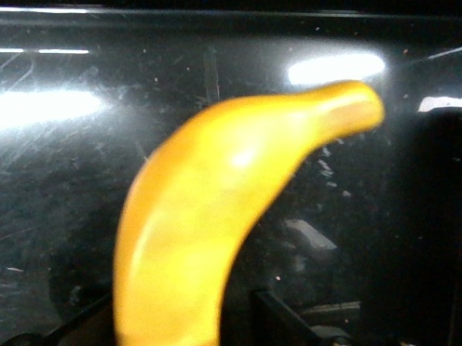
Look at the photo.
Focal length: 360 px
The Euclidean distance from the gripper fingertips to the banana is 3.2 in.
